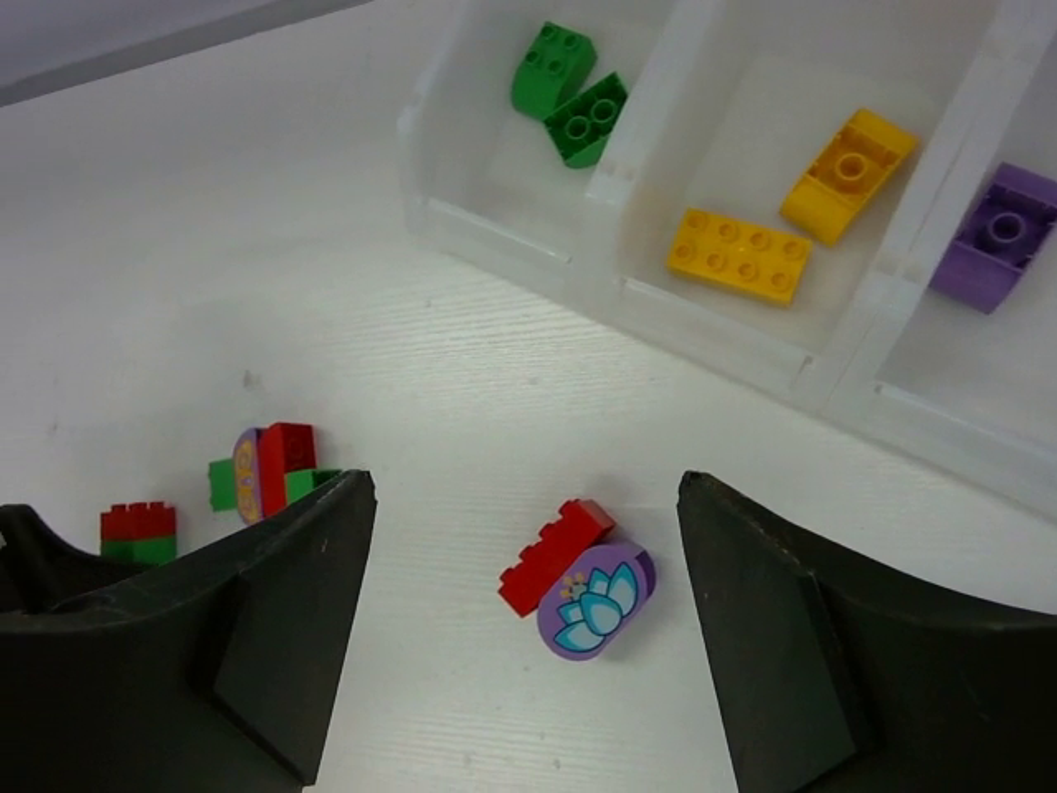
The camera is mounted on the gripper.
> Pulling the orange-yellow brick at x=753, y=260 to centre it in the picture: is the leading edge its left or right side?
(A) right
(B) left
B
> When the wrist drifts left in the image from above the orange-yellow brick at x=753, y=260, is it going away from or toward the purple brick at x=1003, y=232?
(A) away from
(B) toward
A
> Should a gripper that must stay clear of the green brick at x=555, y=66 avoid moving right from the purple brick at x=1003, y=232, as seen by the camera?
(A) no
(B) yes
A
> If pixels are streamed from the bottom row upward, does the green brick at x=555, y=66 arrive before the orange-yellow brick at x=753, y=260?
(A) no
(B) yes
A
